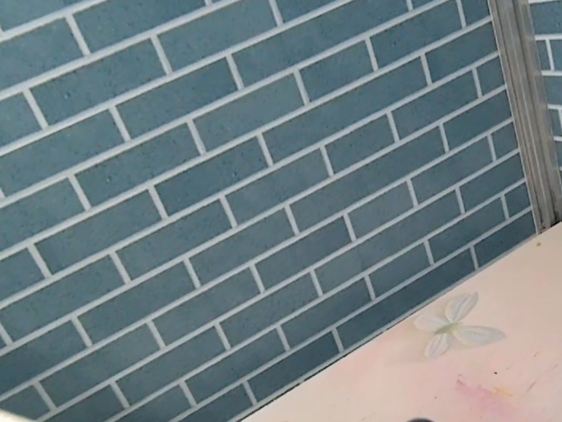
(1) How far away from the viewer does point (375, 373) sit?
Solution: 0.622 m
(2) How much is the distance from point (83, 57) to point (332, 149)?
Solution: 0.274 m
(3) Tell me the distance between the camera and point (332, 149).
Solution: 0.689 m
(4) Say whether point (188, 143) is located less than 0.33 m from the camera that shot this. (yes/no)
Solution: No
